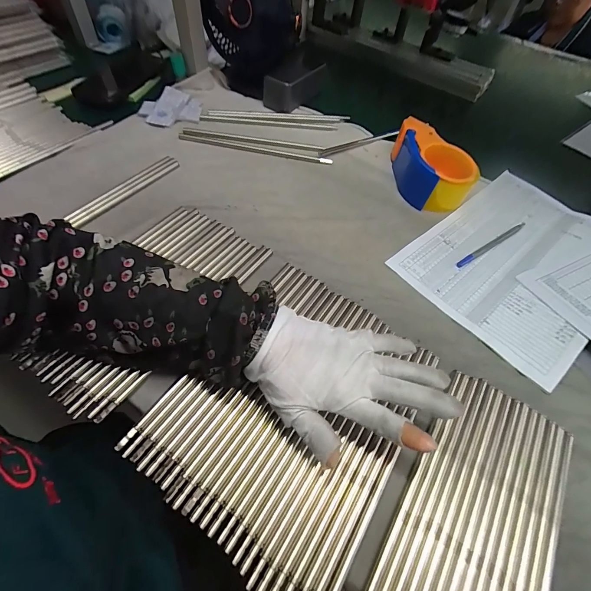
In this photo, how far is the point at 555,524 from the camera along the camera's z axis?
0.25 meters

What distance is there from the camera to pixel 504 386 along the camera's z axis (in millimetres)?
320

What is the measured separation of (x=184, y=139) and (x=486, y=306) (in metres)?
0.51

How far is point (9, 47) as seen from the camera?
2.035ft

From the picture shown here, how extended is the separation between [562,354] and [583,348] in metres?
0.03

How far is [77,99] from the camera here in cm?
55.3

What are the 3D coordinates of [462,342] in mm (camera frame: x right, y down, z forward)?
(177, 49, 345)

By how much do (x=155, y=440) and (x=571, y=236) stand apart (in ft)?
1.85

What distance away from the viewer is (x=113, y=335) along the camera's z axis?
0.25m

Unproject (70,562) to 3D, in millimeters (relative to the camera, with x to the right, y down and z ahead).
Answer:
(-136, 161, 196)

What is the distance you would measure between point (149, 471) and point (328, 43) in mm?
966

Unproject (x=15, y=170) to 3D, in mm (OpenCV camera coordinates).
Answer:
(-392, -175, 456)

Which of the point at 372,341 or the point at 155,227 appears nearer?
the point at 372,341

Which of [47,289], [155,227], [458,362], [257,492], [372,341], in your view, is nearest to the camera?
[47,289]

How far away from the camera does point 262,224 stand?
422 millimetres

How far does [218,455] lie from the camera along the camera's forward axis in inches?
10.25

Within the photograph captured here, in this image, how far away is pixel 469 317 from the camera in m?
0.36

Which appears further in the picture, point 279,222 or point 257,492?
point 279,222

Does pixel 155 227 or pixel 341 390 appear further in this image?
pixel 155 227

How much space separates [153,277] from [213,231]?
175 millimetres

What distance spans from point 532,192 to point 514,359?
32.4 centimetres

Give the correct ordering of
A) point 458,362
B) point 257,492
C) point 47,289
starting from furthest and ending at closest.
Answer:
point 458,362, point 257,492, point 47,289

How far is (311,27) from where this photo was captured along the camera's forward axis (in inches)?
32.12
